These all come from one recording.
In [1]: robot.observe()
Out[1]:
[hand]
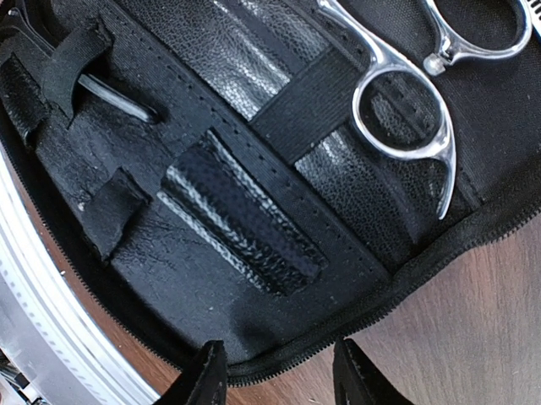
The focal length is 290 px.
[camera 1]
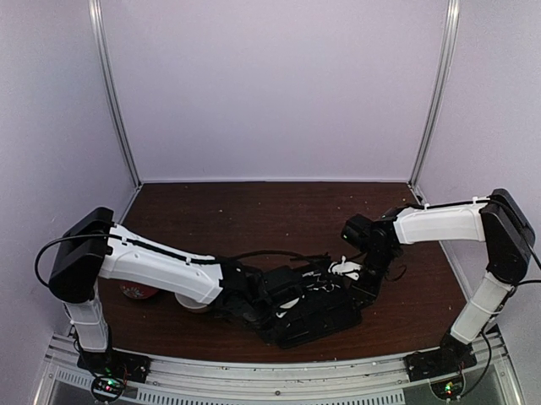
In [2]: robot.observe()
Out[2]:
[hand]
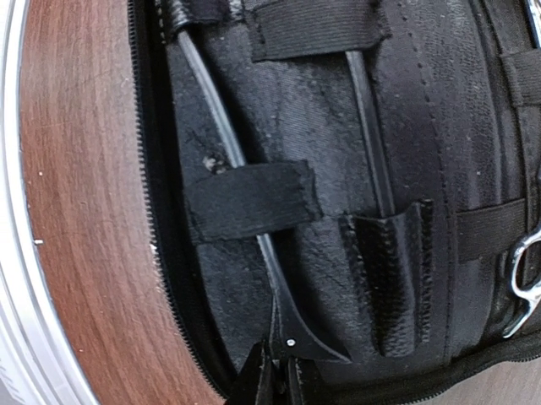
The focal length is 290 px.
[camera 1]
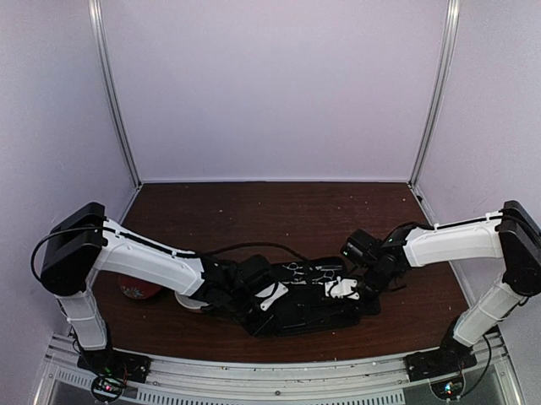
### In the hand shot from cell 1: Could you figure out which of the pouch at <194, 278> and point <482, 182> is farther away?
pouch at <194, 278>

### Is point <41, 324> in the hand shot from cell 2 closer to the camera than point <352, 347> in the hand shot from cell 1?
no

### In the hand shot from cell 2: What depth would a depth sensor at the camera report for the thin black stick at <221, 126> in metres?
0.077

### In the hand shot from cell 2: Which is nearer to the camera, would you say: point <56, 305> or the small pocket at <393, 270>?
small pocket at <393, 270>

